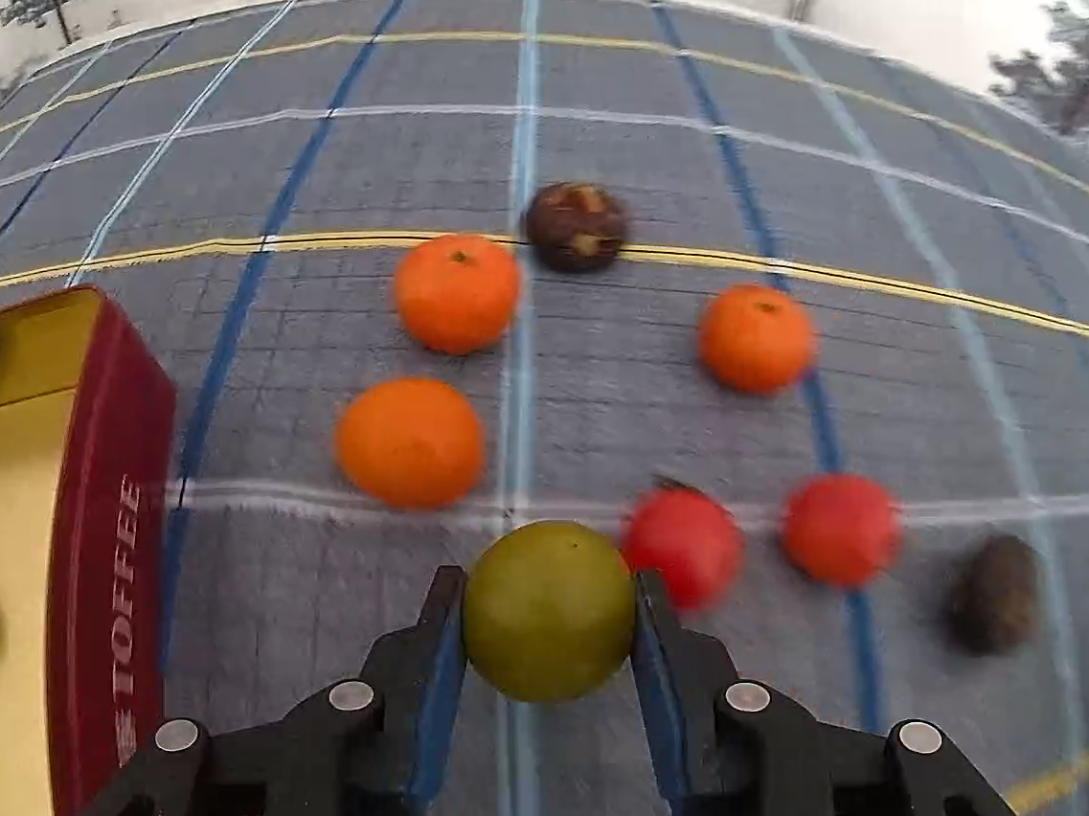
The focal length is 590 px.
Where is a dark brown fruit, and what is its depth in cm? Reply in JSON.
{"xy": [578, 225], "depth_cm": 19.7}
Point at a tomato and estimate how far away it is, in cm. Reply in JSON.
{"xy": [678, 532], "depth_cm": 13.7}
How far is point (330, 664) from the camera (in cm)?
13.7
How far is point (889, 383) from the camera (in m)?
0.198
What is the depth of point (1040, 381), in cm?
21.0
